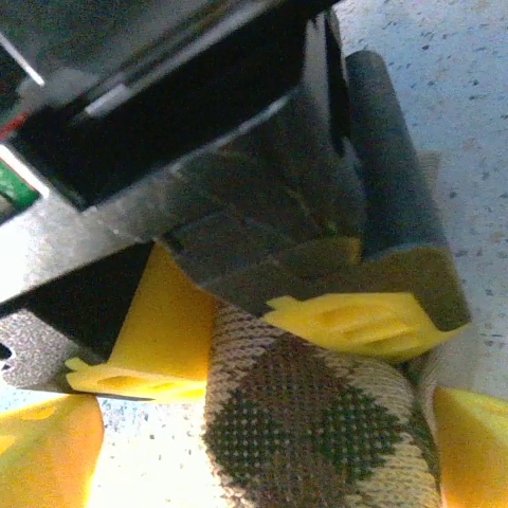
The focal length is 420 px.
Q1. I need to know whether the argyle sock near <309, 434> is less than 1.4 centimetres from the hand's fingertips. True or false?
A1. False.

